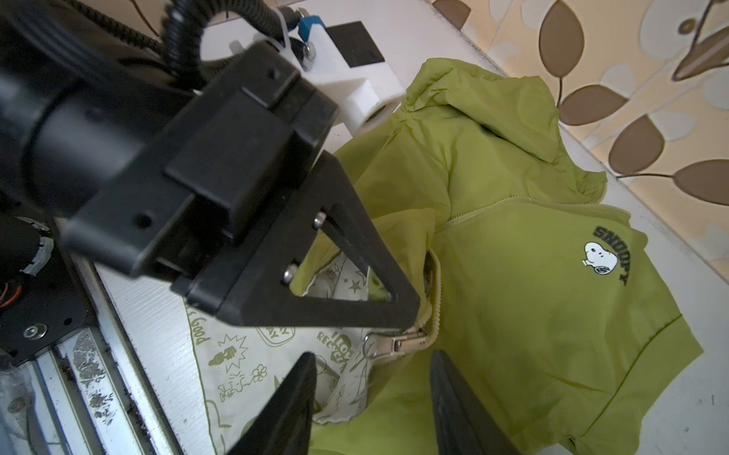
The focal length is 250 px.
[request] Along the gripper's pointing direction, how far is the fingertip plane from the metal zipper slider?
[reply] 19 millimeters.
[request] How much left-right adjustment before the fingers are lined up with the metal zipper slider?
[reply] Right: 5 millimeters.
